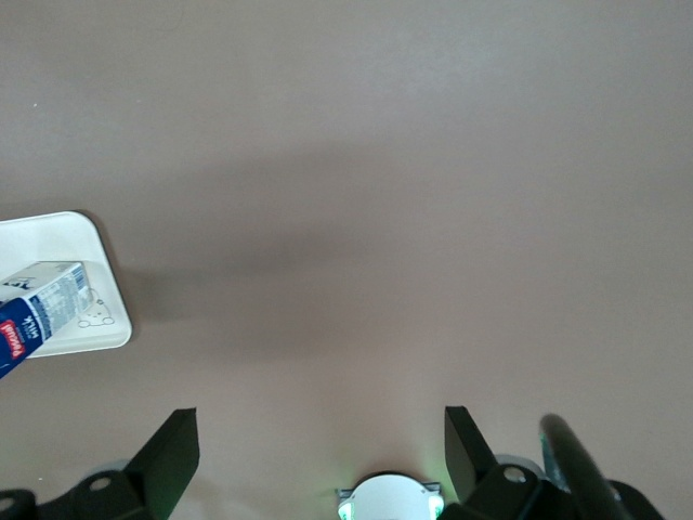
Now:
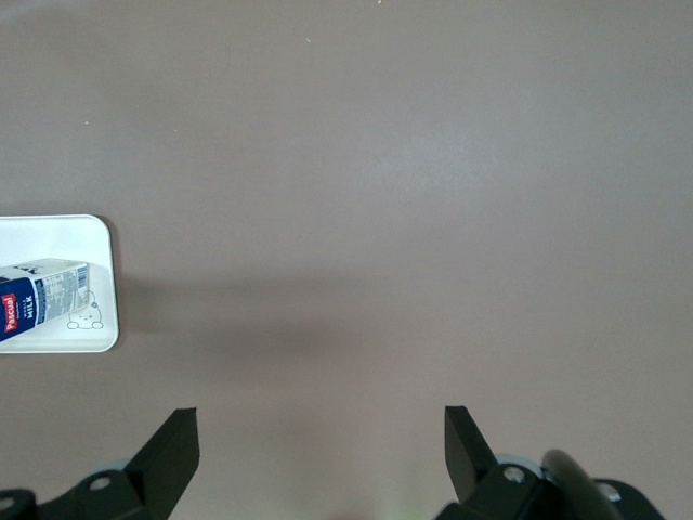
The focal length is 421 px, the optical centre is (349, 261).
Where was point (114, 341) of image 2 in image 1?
[129, 335]
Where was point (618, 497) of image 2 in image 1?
on the gripper
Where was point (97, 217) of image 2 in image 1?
[78, 212]
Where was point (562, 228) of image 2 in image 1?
[597, 158]
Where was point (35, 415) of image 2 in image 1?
[73, 407]
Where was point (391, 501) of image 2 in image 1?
[427, 444]
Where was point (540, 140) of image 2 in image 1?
[571, 55]
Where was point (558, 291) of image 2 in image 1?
[591, 229]
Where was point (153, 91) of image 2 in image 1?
[101, 56]
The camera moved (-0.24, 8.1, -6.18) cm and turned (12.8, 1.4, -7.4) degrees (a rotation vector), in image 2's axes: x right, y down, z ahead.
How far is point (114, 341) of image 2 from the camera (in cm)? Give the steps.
Same point in image 1: (129, 335)
Lens distortion: small
With the camera's turn undone = (129, 335) rotated by (-12.8, -1.4, 7.4) degrees = (87, 406)
Disparity in y = 406 − 341 = 65 px
Pixels from centre = 406 − 261 = 145 px
Depth = (focal length × move down − pixels from centre × move ahead) / disparity = (421 × 8.1 − 145 × (-6.18)) / 65 = (3410.1 − (-896.1)) / 65 = 4306.2 / 65 = 66.2 cm
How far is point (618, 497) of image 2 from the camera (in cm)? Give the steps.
Same point in image 1: it moves with the camera, so can't triangulate
Depth ≈ 9.2 cm
